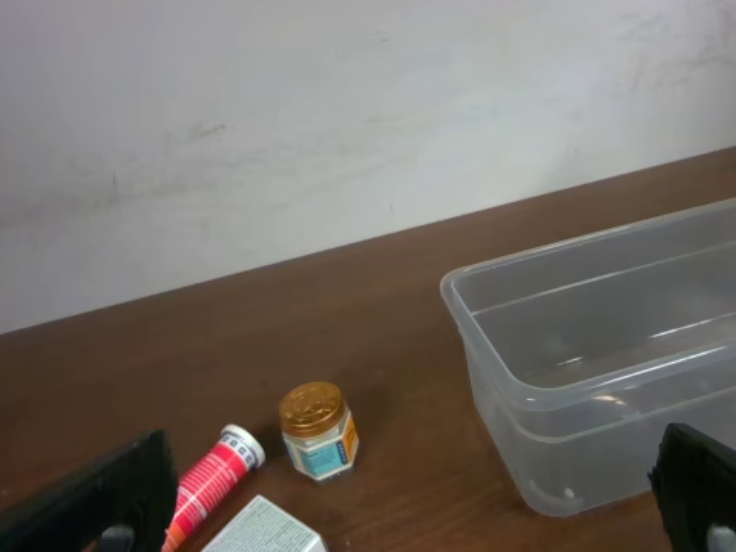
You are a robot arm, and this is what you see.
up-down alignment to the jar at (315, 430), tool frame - Down 13.7 cm.
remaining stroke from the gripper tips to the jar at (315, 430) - 15.2 cm.
